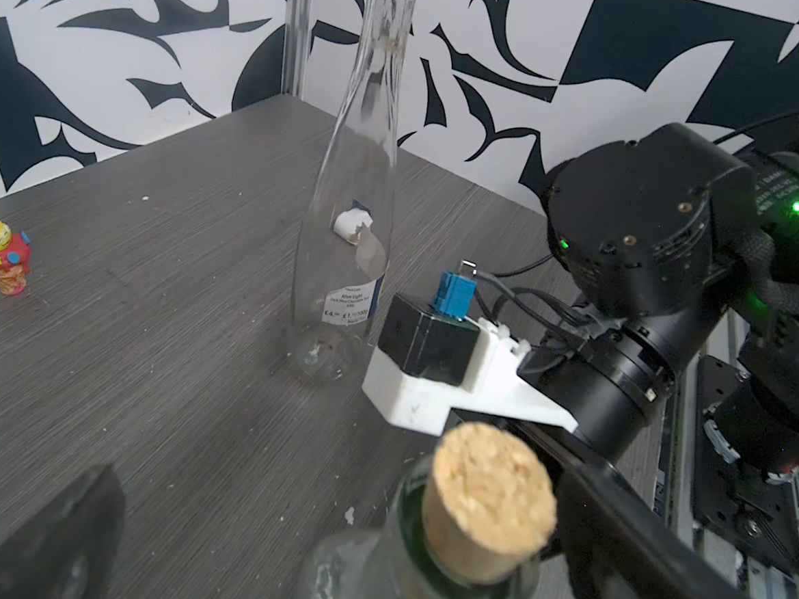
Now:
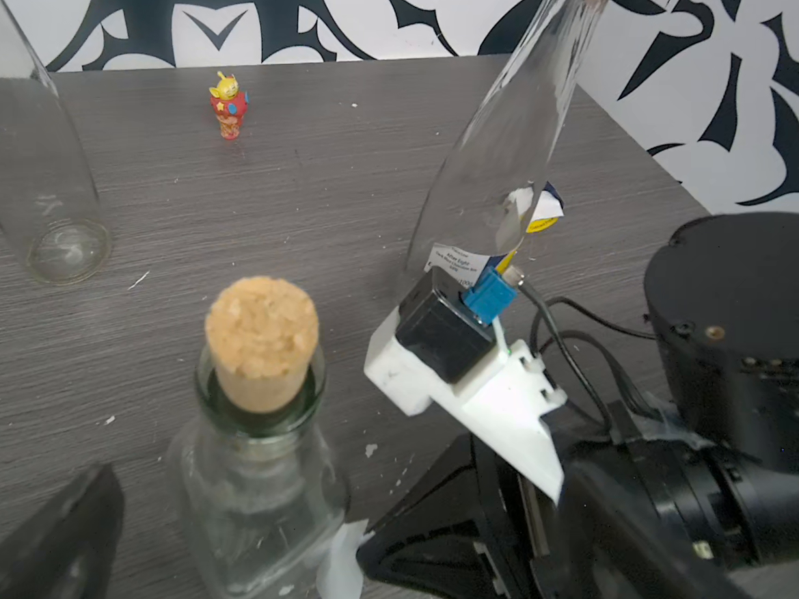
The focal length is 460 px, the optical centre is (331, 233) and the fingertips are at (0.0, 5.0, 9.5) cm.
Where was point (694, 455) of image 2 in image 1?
[617, 333]
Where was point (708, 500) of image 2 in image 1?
[639, 358]
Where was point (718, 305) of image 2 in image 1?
[619, 221]
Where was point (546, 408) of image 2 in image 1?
[519, 361]
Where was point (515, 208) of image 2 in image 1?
[363, 231]
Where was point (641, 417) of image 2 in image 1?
[581, 326]
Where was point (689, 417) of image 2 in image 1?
[609, 308]
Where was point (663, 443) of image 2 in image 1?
[600, 337]
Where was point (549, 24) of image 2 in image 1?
[370, 75]
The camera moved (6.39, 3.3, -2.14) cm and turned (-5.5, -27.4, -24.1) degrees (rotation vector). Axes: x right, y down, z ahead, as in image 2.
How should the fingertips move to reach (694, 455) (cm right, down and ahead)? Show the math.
Same point in image 1: (617, 333)
Lens distortion: small
Corrected for the turn = (617, 333) rotated by (5.5, 27.4, 24.1) degrees = (947, 555)
Parallax in x = 947 - 694 = 253 px
Pixels from centre = 947 - 331 = 616 px
Depth = (focal length · move right - pixels from centre · move ahead) / parallax = (460 · 6.39 - 616 · (-2.14)) / 253 = (2939.4 - (-1318.24)) / 253 = 4257.64 / 253 = 16.8 cm
Right of the camera ≈ 13.3 cm
Down from the camera ≈ 7.7 cm
From the fingertips = (right, down, depth) - fingertips = (13.3, 7.7, 16.8) - (0.0, 5.0, 9.5) = (13.3, 2.7, 7.3) cm
Would the fingertips close on that exact spot? no
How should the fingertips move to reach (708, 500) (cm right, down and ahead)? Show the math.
Same point in image 1: (639, 358)
Lens distortion: small
Corrected for the turn = (639, 358) rotated by (5.5, 27.4, 24.1) degrees = (970, 610)
Parallax in x = 970 - 708 = 262 px
Pixels from centre = 970 - 331 = 639 px
Depth = (focal length · move right - pixels from centre · move ahead) / parallax = (460 · 6.39 - 639 · (-2.14)) / 262 = (2939.4 - (-1367.46)) / 262 = 4306.86 / 262 = 16.4 cm
Right of the camera ≈ 13.4 cm
Down from the camera ≈ 8.9 cm
From the fingertips = (right, down, depth) - fingertips = (13.4, 8.9, 16.4) - (0.0, 5.0, 9.5) = (13.4, 3.9, 6.9) cm
Would the fingertips close on that exact spot? no
